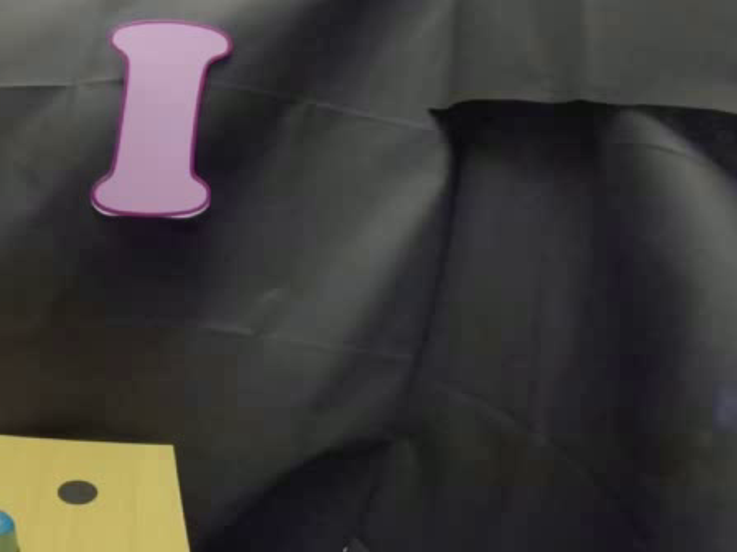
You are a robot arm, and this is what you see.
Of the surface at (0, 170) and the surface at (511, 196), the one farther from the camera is the surface at (511, 196).
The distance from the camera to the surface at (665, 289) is 23.4 inches.
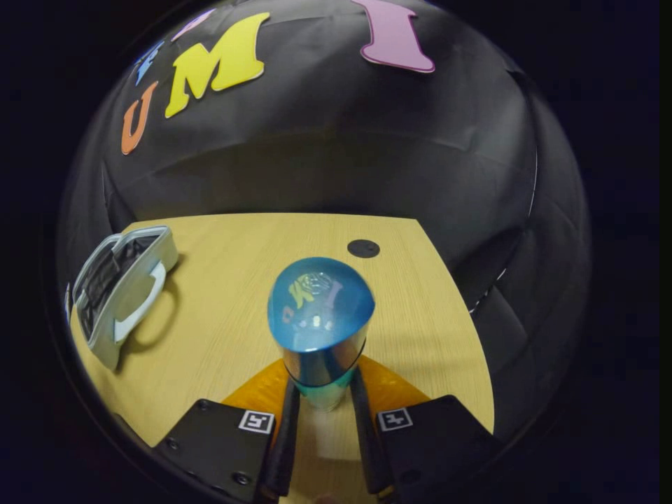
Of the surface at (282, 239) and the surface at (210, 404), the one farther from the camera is the surface at (282, 239).
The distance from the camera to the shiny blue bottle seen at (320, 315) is 2.7 inches.
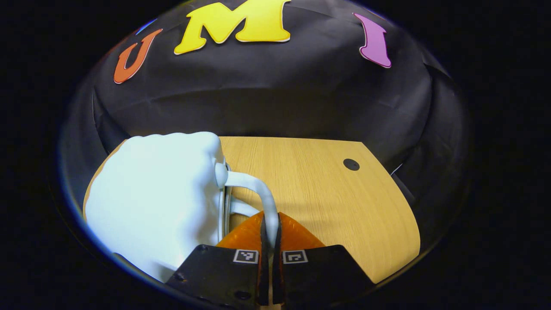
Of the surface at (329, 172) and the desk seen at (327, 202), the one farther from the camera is the surface at (329, 172).
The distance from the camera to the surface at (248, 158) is 13.6 inches.
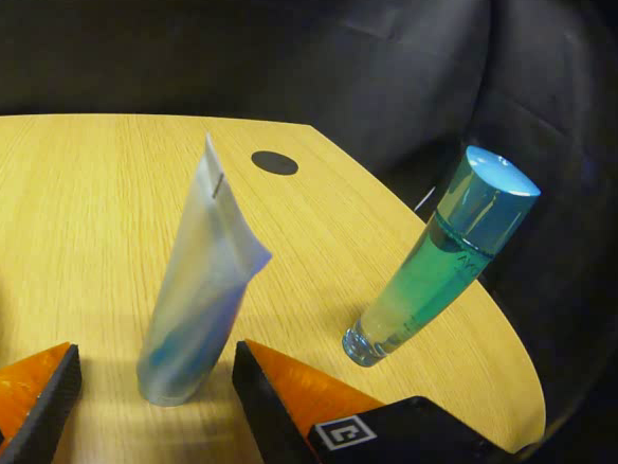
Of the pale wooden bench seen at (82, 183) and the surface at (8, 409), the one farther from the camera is the pale wooden bench seen at (82, 183).
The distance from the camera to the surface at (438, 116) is 22.3 inches.
